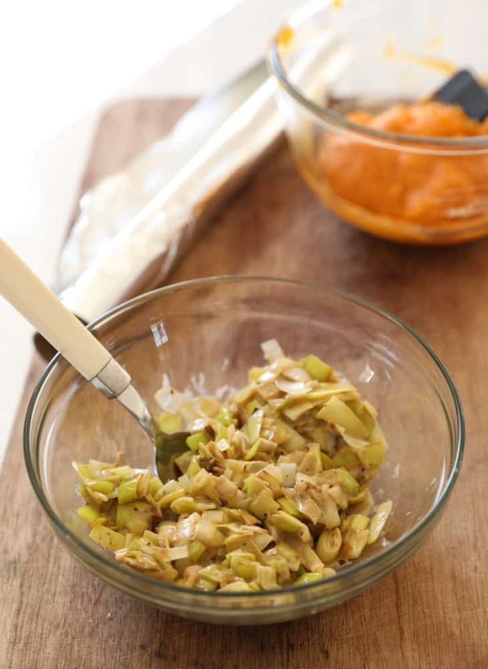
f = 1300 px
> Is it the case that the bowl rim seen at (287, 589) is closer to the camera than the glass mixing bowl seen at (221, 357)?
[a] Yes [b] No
a
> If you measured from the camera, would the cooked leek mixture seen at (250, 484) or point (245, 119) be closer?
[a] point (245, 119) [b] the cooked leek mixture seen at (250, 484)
b
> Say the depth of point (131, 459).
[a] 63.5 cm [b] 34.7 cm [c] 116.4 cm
a
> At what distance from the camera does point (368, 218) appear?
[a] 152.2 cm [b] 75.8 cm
b
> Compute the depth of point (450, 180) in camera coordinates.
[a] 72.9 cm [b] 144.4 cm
a
